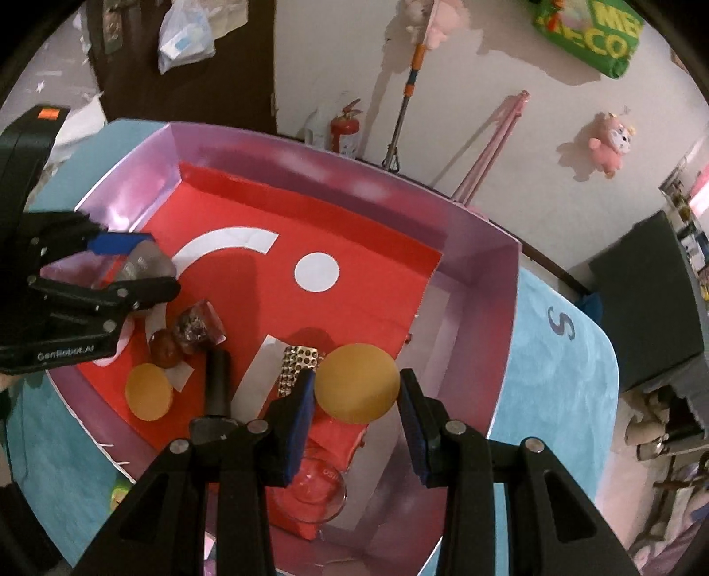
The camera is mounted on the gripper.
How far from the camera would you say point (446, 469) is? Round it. 6 centimetres
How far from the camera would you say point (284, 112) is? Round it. 112 centimetres
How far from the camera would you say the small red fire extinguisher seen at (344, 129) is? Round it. 99 centimetres
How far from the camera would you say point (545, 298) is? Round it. 22 centimetres
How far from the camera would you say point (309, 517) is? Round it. 13 centimetres
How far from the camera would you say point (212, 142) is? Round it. 18 centimetres
